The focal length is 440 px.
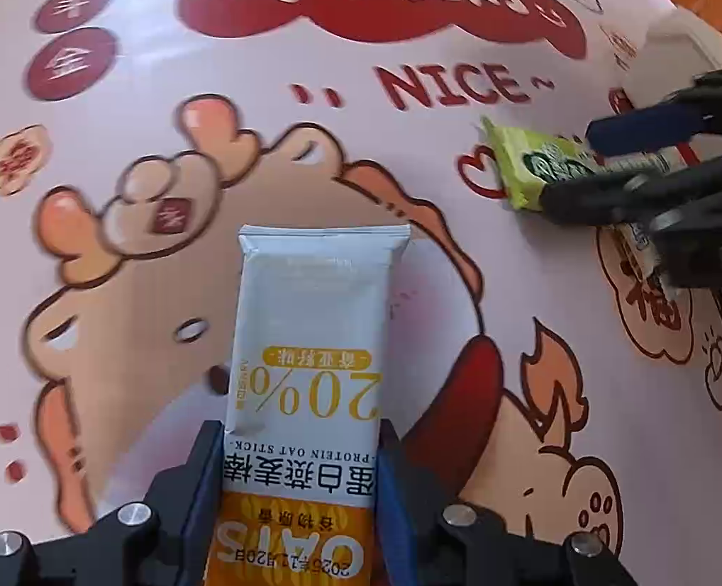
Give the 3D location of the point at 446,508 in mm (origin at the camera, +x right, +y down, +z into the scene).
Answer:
(18, 42, 77)

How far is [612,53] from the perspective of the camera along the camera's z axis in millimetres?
287

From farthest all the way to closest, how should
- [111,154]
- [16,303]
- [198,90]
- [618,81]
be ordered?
[618,81]
[198,90]
[111,154]
[16,303]

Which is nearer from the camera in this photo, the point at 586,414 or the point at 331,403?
the point at 331,403

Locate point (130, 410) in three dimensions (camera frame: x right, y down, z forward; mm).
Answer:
(-74, 38, 124)

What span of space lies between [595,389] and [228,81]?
0.21 metres

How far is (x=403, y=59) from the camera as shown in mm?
209

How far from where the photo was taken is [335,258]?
115mm

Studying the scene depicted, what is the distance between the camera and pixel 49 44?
0.560 ft

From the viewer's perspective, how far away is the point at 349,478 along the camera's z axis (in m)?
0.10

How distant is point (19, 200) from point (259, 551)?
164 millimetres

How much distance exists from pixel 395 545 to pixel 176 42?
23.2cm

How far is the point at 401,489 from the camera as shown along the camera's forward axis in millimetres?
84

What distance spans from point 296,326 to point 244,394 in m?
0.02

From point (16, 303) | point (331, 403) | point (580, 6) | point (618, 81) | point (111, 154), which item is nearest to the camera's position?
point (331, 403)

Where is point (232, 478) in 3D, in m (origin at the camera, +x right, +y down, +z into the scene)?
(-0.031, 0.046, 0.097)

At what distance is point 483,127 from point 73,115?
0.20m

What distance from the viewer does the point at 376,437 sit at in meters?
0.10

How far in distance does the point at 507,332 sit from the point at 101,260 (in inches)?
6.16

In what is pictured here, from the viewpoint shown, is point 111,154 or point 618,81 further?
point 618,81

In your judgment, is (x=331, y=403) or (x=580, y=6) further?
(x=580, y=6)

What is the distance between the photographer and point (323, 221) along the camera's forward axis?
163mm

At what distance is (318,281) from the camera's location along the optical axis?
0.11m
